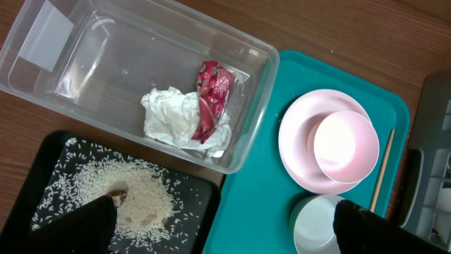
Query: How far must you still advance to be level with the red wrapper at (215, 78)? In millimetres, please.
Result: ~286 mm.
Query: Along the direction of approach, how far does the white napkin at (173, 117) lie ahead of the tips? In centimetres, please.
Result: ~24.1 cm.
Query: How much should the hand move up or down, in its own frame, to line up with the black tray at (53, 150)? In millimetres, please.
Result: Down by 115 mm.
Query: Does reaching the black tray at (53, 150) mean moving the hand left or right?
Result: Left.
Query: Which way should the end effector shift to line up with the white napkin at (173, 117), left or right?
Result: Left.
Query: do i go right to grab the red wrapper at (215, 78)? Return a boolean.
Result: False
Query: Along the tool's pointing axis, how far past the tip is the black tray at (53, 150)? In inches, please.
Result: ~9.1 in.
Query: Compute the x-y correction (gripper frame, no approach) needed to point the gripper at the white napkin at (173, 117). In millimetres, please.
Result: Left by 79 mm and down by 64 mm.
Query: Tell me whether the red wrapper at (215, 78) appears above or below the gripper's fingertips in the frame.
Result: Above.
